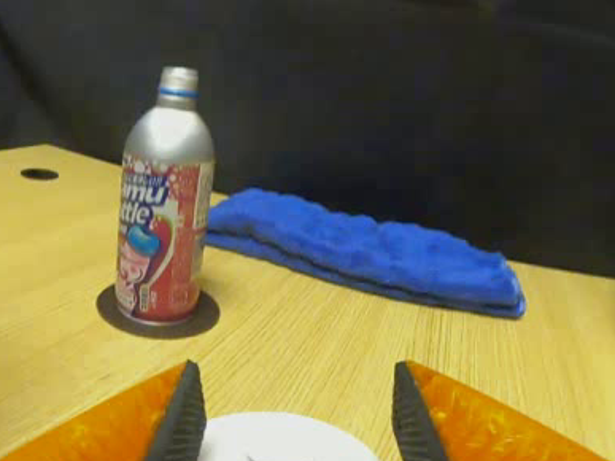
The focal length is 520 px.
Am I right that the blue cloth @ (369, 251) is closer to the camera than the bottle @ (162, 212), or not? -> no
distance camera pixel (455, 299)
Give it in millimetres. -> 475
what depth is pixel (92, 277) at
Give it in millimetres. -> 418
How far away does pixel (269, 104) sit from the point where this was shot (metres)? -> 0.637
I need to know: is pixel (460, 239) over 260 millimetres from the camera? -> yes
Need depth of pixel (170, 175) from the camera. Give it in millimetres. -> 320
